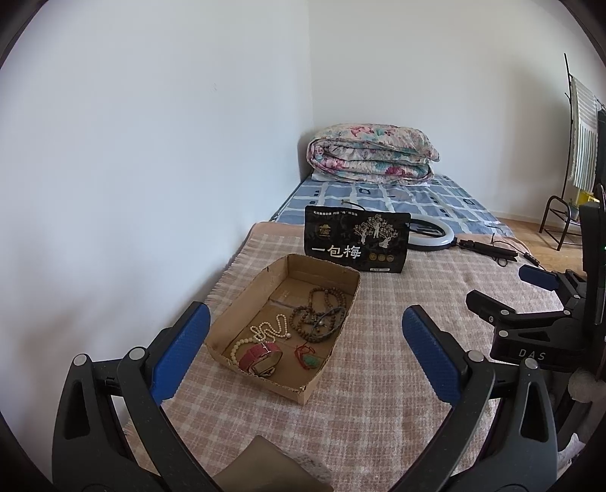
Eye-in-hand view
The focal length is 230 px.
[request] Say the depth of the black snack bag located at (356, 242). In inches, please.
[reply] 20.2 inches
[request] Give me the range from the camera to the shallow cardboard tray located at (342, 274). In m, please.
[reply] 0.442 meters
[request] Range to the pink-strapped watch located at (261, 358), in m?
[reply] 0.281 meters
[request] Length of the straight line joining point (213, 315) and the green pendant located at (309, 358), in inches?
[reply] 7.9 inches
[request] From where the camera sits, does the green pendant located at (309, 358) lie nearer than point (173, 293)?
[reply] yes
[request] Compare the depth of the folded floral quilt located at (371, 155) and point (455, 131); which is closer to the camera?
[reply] the folded floral quilt located at (371, 155)
